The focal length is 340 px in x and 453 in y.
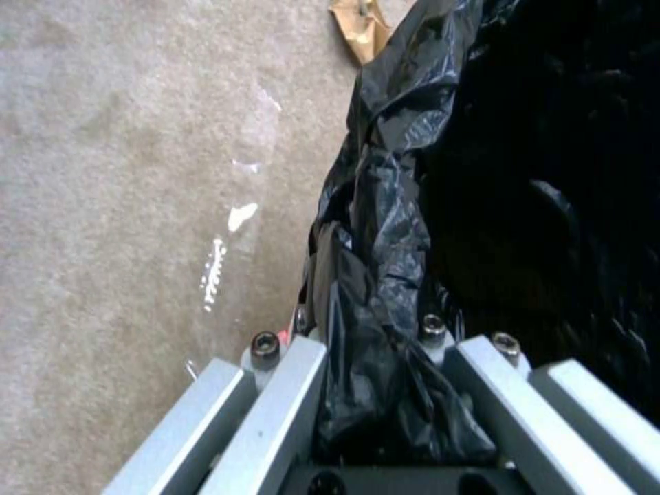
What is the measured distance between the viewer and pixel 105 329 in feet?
1.05

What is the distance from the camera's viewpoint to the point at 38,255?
1.036 feet

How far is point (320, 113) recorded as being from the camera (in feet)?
1.77

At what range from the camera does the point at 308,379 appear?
7.5 cm

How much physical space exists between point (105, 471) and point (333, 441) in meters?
0.31

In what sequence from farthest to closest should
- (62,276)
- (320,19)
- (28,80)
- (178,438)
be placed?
(320,19)
(28,80)
(62,276)
(178,438)

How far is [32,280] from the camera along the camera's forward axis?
308 mm

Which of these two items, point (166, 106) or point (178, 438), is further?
point (166, 106)

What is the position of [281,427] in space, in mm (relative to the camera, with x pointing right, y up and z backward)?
(-9, -26, -65)

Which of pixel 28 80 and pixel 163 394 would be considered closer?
pixel 163 394

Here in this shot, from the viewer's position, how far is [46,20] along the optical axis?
0.39 meters

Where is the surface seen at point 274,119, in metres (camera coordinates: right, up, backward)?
(-0.080, 0.139, -0.493)

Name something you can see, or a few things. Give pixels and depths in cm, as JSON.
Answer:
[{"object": "black bag liner", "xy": [522, 180], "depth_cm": 21.5}]

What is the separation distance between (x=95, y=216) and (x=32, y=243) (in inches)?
2.12

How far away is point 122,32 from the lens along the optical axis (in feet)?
1.40

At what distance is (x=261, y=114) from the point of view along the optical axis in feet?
1.59

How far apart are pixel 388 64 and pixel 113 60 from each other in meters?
0.42

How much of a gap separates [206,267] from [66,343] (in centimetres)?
13.6
